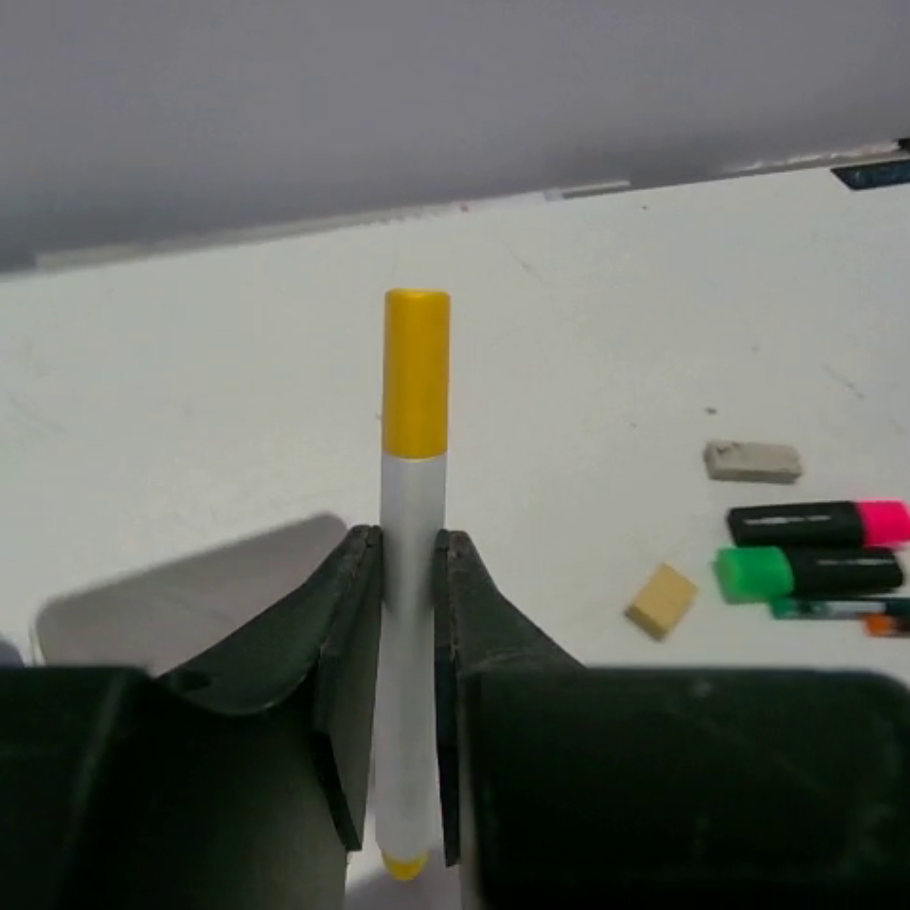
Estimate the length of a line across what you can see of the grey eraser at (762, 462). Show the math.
Physical size ≈ 5.7 cm
Opposite edges: (703, 459), (800, 465)
Size in pixels = √((800 − 703)² + (465 − 459)²) = 97 px
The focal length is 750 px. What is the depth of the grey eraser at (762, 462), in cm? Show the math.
Distance = focal length × physical size / size in pixels = 750 × 5.7 / 97 = 44.1 cm
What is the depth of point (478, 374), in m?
0.460
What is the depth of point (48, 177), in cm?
45.8
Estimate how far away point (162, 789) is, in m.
0.034
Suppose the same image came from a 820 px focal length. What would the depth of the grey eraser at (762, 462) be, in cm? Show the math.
Distance = focal length × physical size / size in pixels = 820 × 5.7 / 97 = 48.2 cm
